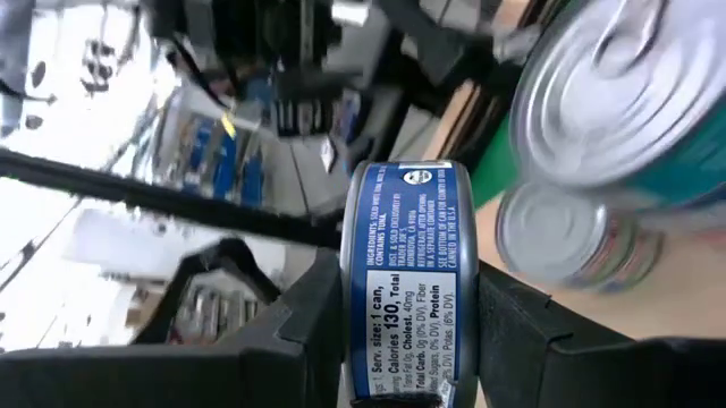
[request] I want to know how far the blue-labelled tin at (406, 282) is from the camera.
[reply] 8.9 cm
[request] Which would the camera see as farther away: the spot at pixel (463, 215) or the spot at pixel (361, 112)?
[reply] the spot at pixel (361, 112)
[request] What depth does the camera see the spot at pixel (373, 287) at?
[reply] 9.0 cm
[request] how far away is the spot at pixel (397, 173) from the camera in this shot
[reply] 10.5 cm
[request] Checking: how far is the spot at pixel (83, 65) from my camera right now?
[reply] 294.9 cm
[request] Guess how far the spot at pixel (430, 163) is from the lens.
[reply] 10.8 cm
[request] how far is the blue-labelled tin at (406, 282) from the spot at pixel (83, 65) in real life
[reply] 383.8 cm
[request] How far is the spot at pixel (361, 112) to the spot at pixel (463, 215)?
[reply] 95.4 cm
